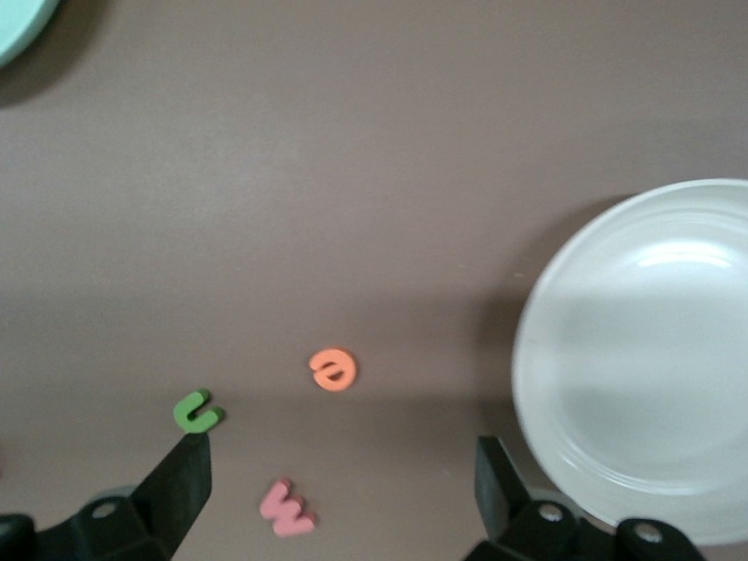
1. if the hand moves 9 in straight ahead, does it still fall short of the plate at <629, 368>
No
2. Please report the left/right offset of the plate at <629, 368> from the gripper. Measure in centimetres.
15.7 cm to the right
